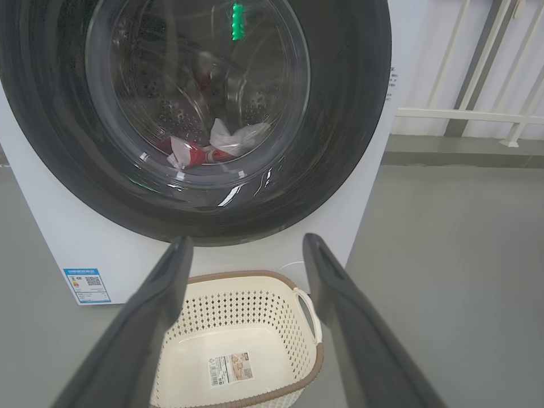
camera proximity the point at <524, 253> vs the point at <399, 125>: the point at <524, 253>
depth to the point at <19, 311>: 576mm
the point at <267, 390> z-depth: 499mm
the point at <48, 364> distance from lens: 497mm
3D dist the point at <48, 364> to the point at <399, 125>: 1591mm
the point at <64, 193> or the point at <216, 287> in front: the point at <64, 193>
